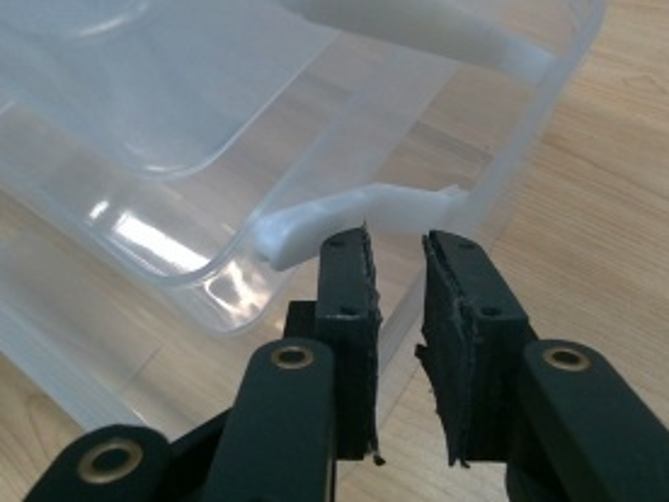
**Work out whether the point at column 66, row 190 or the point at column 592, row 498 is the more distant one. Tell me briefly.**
The point at column 66, row 190, it's more distant.

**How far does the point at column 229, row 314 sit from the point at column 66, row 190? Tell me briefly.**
Estimated: 11.0 cm.

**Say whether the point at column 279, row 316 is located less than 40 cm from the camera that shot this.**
Yes

